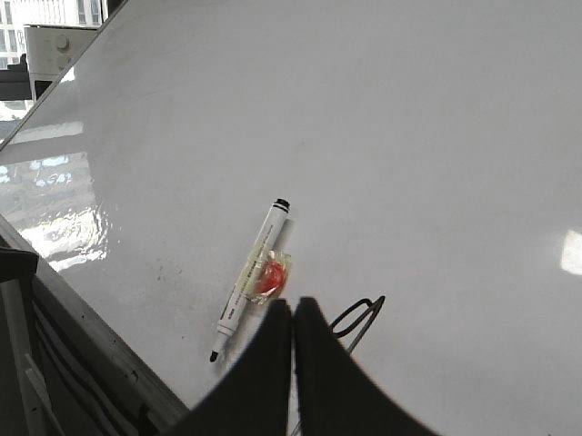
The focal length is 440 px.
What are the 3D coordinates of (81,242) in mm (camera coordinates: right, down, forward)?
(-260, 41, 547)

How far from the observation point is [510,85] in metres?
0.35

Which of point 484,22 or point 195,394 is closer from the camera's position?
point 195,394

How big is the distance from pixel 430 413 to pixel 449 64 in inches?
11.15

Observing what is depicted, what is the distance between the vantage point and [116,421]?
426 mm

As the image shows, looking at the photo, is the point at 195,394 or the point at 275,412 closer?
the point at 275,412

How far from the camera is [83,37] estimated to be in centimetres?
122.6

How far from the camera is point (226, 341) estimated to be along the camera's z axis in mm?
357

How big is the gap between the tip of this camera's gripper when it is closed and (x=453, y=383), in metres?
0.19

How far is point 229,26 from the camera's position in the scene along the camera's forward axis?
25.16 inches

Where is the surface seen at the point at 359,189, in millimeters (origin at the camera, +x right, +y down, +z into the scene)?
(55, -16, 372)

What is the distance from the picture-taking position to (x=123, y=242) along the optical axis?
1.647 feet

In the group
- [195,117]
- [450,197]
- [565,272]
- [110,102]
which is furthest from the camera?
[110,102]

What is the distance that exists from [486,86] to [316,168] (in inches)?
6.08

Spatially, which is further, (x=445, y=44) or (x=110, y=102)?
(x=110, y=102)

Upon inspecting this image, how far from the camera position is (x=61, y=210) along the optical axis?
0.61m

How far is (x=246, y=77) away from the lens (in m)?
0.55

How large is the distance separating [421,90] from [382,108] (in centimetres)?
3.6

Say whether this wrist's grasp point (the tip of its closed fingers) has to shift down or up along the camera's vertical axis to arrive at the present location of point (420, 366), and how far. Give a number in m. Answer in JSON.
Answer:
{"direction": "down", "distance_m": 0.067}

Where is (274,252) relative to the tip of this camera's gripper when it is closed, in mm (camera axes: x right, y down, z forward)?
(-18, 6, 262)

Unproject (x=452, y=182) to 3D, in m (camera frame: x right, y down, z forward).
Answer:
(0.118, -0.020, 0.333)

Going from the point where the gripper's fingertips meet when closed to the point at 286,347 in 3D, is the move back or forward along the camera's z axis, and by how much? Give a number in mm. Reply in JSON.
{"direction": "back", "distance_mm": 32}

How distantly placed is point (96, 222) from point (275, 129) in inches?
10.19

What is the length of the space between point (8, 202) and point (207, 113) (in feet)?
1.29

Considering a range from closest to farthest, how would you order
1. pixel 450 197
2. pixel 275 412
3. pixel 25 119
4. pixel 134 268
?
1. pixel 275 412
2. pixel 450 197
3. pixel 134 268
4. pixel 25 119

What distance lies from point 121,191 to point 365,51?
33.8 centimetres

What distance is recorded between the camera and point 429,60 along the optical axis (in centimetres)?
40.6
